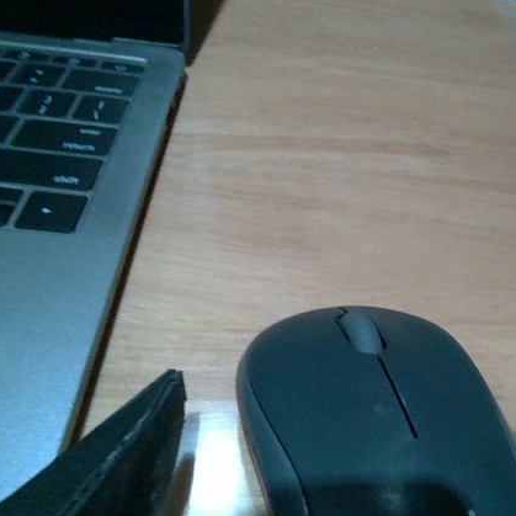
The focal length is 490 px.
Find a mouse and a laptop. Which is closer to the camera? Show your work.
Mouse: pixel (394, 464), depth ≈ 9.0 cm
Laptop: pixel (22, 212), depth ≈ 14.6 cm
Depths: 9.0 < 14.6
Answer: mouse
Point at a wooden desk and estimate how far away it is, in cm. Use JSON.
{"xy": [455, 186], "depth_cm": 21.0}
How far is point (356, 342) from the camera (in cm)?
11.3
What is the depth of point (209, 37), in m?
0.27
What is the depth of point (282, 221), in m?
0.18
